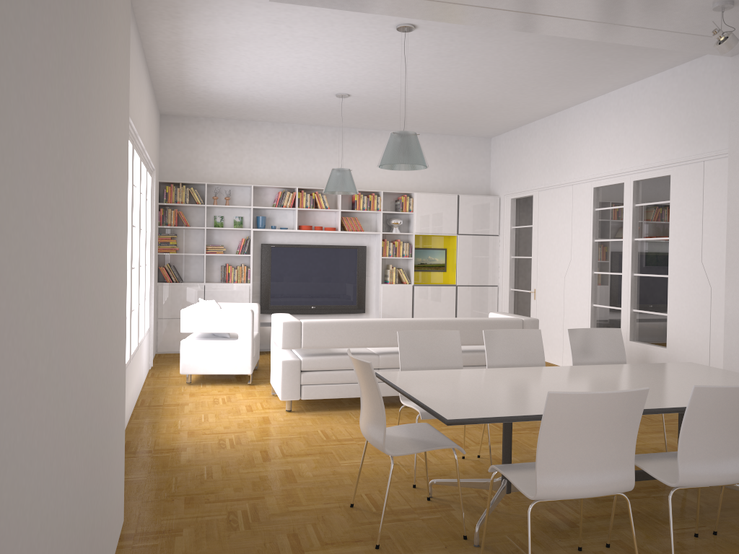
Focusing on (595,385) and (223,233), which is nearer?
(595,385)

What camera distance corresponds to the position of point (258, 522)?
347 cm

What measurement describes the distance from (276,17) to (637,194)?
4.48 m

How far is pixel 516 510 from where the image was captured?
370 centimetres

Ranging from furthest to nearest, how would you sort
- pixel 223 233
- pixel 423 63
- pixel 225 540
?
1. pixel 223 233
2. pixel 423 63
3. pixel 225 540

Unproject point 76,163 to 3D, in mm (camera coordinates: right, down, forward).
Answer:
(-895, -307, 1957)

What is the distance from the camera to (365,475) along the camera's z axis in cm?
424

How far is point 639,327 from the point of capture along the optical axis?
7260 mm

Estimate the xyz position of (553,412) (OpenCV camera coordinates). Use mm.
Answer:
(743, 602, 2589)

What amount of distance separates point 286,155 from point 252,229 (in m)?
1.35

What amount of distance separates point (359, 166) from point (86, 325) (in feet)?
27.4

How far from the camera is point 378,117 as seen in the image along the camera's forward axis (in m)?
9.45

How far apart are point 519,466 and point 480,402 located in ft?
1.21

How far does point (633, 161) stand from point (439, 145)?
153 inches

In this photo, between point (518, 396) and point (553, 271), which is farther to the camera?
point (553, 271)

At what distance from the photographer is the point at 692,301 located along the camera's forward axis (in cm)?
644

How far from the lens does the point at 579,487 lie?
2657 mm

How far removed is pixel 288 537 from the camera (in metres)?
3.30

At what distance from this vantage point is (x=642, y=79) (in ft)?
23.7

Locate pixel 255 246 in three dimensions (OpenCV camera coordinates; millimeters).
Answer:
(-1742, -265, 9804)

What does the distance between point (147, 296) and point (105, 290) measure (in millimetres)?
5495

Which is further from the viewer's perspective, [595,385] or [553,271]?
[553,271]

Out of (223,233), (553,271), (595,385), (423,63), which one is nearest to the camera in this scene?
(595,385)
